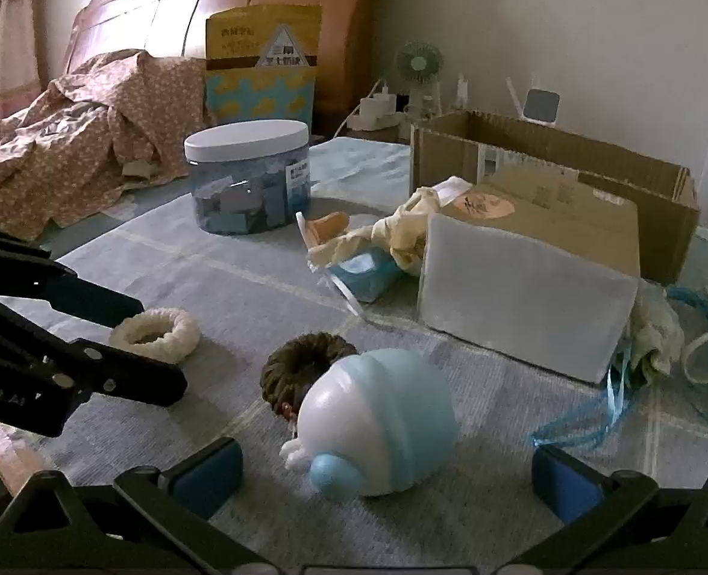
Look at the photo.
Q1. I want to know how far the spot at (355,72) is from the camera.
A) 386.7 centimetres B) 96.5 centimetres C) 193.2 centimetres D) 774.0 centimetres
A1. B

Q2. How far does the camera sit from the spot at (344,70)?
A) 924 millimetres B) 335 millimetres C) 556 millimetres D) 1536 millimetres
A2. A

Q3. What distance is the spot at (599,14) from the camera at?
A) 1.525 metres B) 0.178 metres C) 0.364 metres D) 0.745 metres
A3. D

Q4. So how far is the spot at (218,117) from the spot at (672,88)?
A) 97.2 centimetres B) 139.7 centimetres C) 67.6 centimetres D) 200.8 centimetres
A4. A

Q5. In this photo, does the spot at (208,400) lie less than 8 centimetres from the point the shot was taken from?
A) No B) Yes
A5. A

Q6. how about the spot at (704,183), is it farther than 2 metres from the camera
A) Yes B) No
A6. B

